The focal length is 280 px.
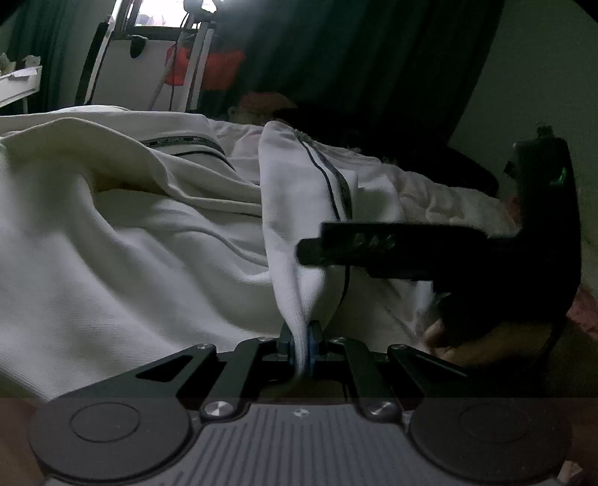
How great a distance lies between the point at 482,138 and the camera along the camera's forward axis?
146.1 centimetres

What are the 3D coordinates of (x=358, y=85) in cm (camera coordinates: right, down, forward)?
(32.8, -103.0, 139.5)

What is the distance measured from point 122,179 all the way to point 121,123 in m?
0.147

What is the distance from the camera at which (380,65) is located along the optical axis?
1.327 m

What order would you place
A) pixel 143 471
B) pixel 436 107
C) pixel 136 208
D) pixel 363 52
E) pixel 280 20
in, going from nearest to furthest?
pixel 143 471 < pixel 136 208 < pixel 280 20 < pixel 363 52 < pixel 436 107

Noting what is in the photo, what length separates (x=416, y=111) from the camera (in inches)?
61.12

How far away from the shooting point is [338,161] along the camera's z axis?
1.820 feet

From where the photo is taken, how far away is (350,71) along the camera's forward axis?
1.335 m

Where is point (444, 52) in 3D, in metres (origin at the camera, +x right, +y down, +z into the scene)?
(0.937, -1.373, 1.285)

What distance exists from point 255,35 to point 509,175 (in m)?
1.666

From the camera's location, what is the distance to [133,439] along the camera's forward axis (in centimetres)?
4.1

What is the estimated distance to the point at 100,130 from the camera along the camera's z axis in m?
0.192

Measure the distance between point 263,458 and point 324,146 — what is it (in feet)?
2.070

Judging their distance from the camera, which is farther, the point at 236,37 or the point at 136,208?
the point at 236,37

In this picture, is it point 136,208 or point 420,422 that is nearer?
point 420,422

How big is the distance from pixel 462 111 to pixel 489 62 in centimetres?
48.2

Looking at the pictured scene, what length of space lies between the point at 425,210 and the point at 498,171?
4.347 feet

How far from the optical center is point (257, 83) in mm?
1290

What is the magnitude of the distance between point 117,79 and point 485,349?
1868mm

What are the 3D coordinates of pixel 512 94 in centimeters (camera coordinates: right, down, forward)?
(135.3, -107.5, 117.7)

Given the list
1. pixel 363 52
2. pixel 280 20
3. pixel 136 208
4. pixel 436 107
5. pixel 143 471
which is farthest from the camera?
pixel 436 107

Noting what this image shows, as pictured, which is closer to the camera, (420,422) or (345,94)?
(420,422)

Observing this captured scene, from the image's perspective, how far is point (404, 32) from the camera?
3.888 ft
